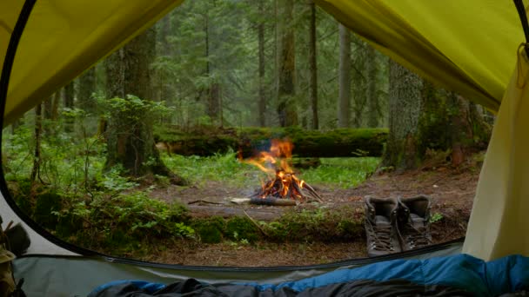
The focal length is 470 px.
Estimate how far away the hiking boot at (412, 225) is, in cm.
321.7
